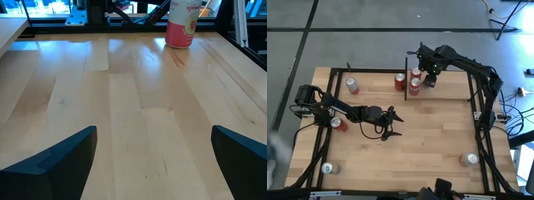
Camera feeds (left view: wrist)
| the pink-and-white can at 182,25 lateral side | Right |
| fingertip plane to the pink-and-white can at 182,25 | 32.5 centimetres |
